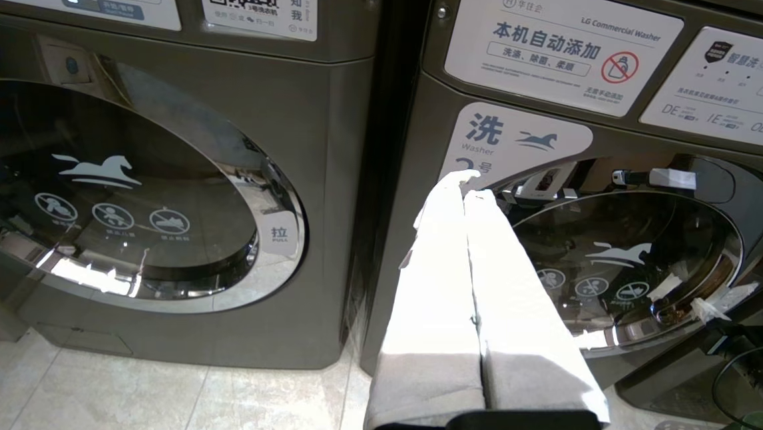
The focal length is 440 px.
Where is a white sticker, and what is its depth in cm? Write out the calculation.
Position in the image: (553, 45)
Edge pixels: (456, 21), (654, 69)
Span in pixels = √((654 - 456)² + (69 - 21)²) = 204 px
Actual span ≈ 19.1 cm
Depth = focal length × actual span / span in pixels = 440 × 19.1 / 204 = 41.2 cm
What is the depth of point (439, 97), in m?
0.467
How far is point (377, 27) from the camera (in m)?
0.433
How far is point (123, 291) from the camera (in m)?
0.781
